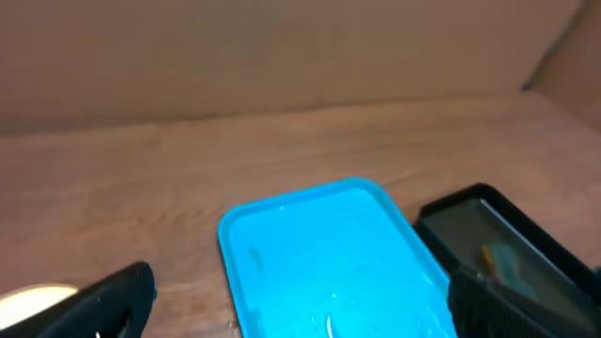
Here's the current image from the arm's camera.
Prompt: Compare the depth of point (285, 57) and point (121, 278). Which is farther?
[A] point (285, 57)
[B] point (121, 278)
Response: [A] point (285, 57)

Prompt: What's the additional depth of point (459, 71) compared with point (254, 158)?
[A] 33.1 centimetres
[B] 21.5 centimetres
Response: [B] 21.5 centimetres

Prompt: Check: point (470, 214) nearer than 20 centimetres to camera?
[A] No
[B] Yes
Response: [A] No

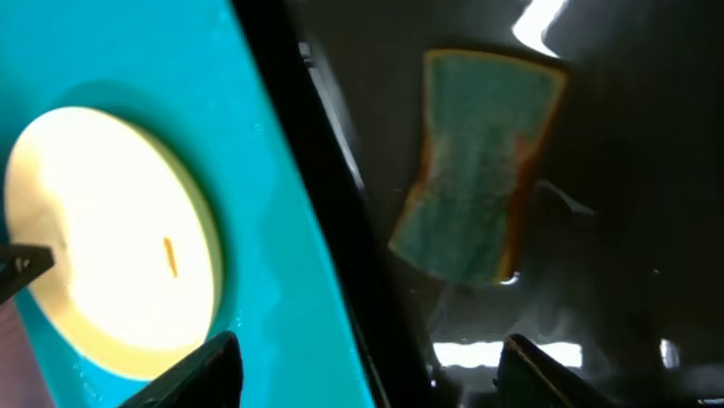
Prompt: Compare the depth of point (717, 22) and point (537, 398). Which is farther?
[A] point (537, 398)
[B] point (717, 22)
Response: [B] point (717, 22)

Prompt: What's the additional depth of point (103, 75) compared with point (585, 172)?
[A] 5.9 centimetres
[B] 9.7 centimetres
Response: [B] 9.7 centimetres

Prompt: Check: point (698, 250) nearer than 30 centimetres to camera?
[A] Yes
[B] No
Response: [A] Yes

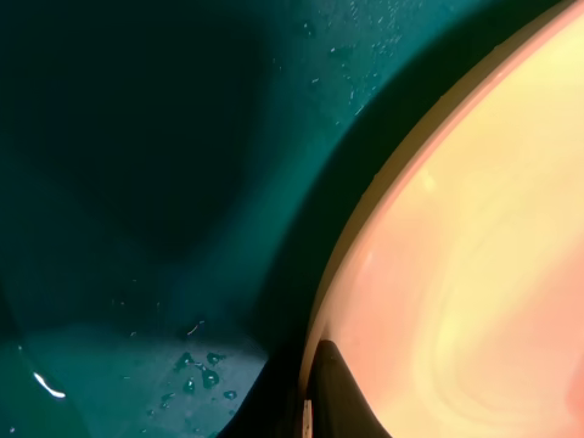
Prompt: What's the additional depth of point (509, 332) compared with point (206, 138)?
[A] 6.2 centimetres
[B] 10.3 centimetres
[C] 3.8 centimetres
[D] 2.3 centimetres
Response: [C] 3.8 centimetres

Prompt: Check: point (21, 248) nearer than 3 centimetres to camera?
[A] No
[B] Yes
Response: [A] No

